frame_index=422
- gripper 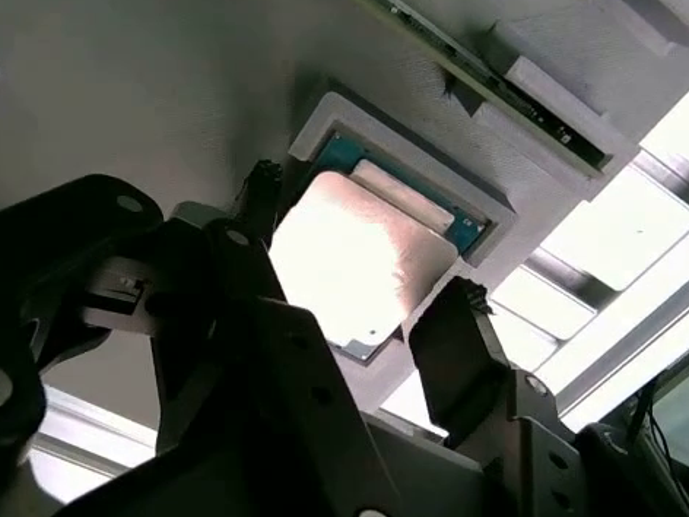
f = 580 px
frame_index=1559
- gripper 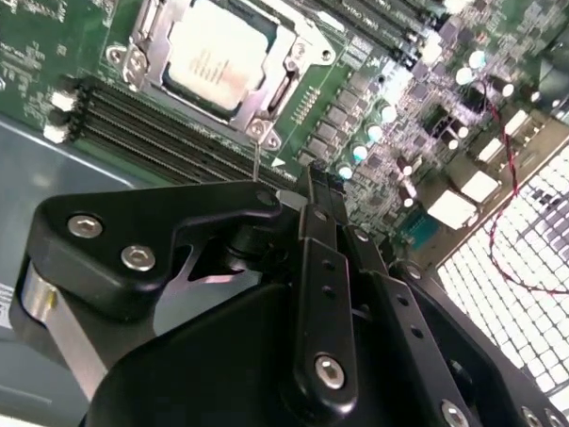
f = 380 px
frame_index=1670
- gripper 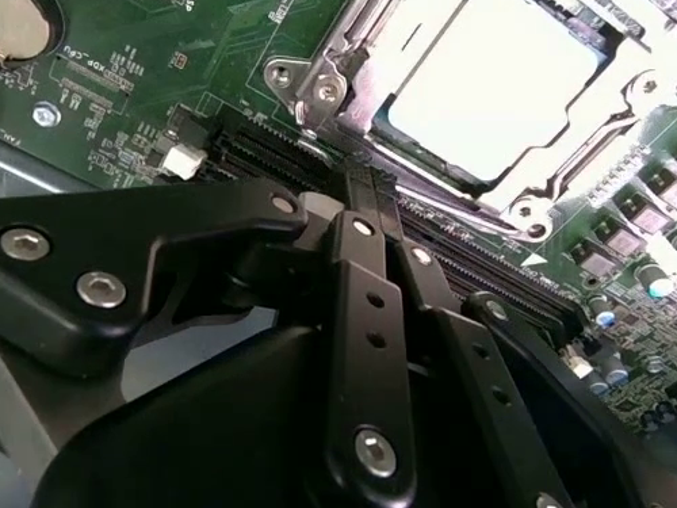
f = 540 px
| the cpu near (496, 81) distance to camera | 5.4 in |
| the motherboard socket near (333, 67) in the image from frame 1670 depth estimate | 5.4 in |
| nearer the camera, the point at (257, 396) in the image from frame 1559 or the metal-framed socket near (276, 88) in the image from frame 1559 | The point at (257, 396) in the image from frame 1559 |
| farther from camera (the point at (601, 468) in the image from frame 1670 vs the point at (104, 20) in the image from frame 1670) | The point at (104, 20) in the image from frame 1670 |
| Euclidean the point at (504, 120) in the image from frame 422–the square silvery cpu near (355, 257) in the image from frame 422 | 1.9 in |
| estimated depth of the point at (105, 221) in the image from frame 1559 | 3.0 in |
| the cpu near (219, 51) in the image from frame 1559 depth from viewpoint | 7.2 in |
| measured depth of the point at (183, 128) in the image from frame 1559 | 8.4 in |
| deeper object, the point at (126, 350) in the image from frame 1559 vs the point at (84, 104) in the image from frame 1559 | The point at (84, 104) in the image from frame 1559 |
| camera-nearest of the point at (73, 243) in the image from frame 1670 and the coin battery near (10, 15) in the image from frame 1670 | The point at (73, 243) in the image from frame 1670 |
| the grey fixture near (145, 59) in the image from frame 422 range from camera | 5.3 in |
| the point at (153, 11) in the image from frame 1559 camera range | 7.0 in |
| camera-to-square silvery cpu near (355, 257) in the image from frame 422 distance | 5.8 in |
